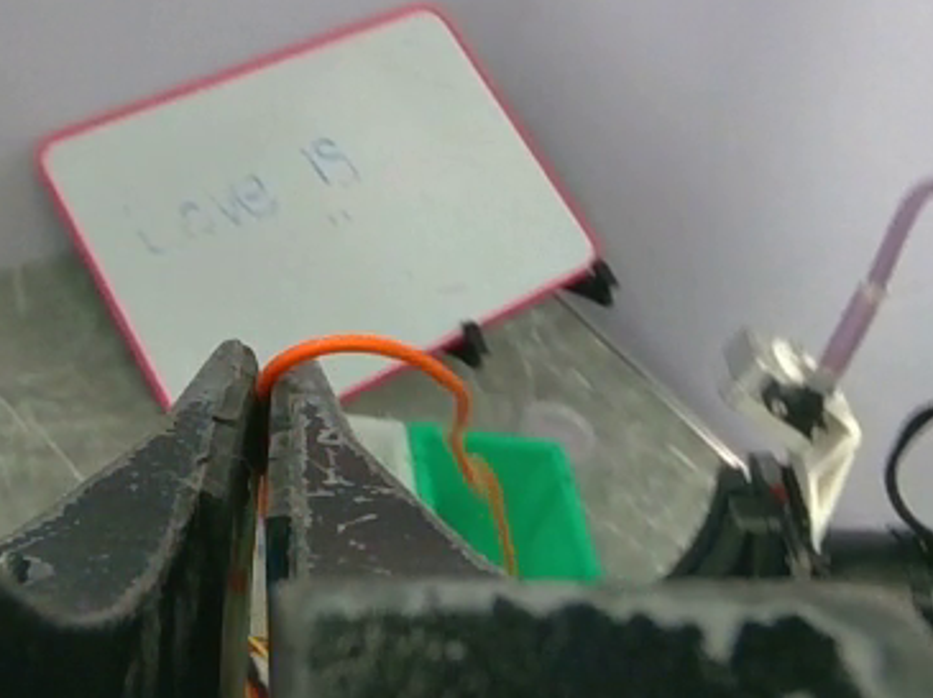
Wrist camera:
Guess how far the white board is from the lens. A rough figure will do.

38 in.

